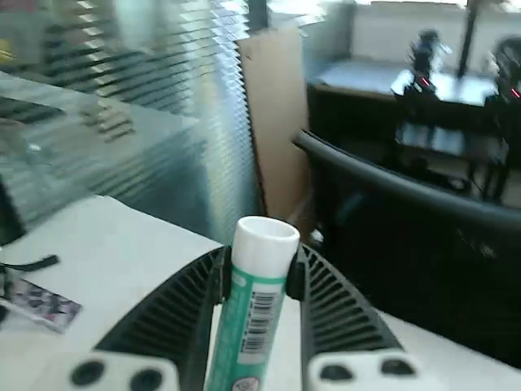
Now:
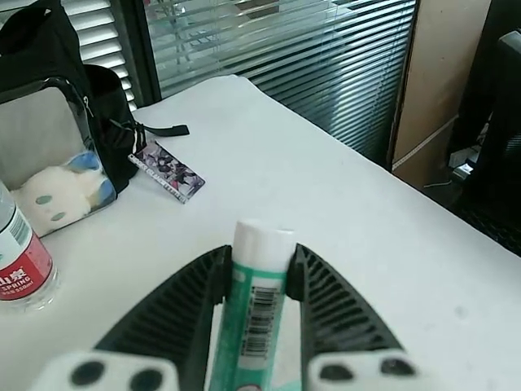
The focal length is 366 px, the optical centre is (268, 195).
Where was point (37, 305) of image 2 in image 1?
out of view
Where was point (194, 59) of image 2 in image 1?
[57, 187]
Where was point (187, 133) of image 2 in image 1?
[57, 261]
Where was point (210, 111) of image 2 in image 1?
[79, 234]
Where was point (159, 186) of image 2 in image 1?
[32, 323]
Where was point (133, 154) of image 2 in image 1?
[2, 296]
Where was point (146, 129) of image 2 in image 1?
[11, 268]
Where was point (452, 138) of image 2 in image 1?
[314, 206]
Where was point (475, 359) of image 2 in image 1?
out of view
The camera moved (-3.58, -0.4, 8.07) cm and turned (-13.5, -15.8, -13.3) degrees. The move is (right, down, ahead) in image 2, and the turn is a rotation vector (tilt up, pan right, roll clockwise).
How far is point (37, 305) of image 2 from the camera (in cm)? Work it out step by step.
Match in image 1: out of view, so can't triangulate
Depth ≈ 38.4 cm
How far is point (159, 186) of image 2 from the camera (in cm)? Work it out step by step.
Match in image 1: (32, 323)
Lens distortion: small
Corrected for the turn = (32, 323) rotated by (13.5, 15.8, 13.3) degrees = (151, 185)
Shift in x = 151 - 159 = -8 px, too small to triangulate
Depth ≈ 52.0 cm
